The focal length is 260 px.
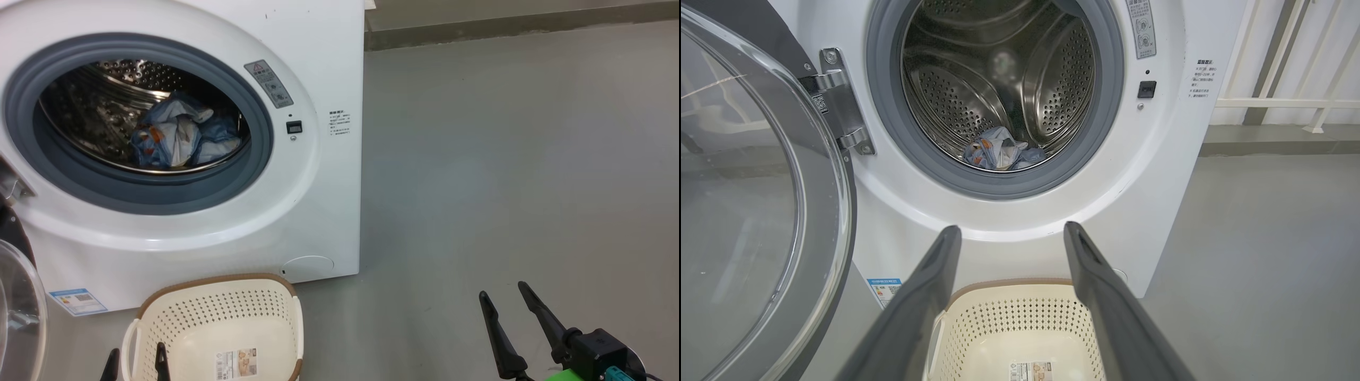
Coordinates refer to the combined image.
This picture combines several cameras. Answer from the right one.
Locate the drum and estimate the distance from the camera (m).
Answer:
[946, 99], 0.641 m

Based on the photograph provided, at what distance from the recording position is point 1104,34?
287 mm

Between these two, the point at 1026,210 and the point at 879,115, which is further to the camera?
the point at 1026,210

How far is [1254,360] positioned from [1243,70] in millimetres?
1163

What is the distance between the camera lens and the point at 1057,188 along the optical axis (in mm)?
397

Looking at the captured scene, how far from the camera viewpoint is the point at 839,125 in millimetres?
294

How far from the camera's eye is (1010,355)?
0.462m

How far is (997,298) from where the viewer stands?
459mm

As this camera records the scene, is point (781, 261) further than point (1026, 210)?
No

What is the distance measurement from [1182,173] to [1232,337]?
356 millimetres

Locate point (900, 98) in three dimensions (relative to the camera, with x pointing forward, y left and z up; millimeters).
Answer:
(332, 156, 113)

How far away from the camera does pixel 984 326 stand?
1.586 feet

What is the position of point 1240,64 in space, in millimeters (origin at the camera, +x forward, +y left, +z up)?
(1051, -930, 514)

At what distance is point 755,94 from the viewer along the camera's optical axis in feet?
0.608

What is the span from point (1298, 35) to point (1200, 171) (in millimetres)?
703

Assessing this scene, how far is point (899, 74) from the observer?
1.061 feet

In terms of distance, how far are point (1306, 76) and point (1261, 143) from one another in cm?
37.9

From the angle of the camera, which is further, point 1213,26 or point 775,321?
point 1213,26
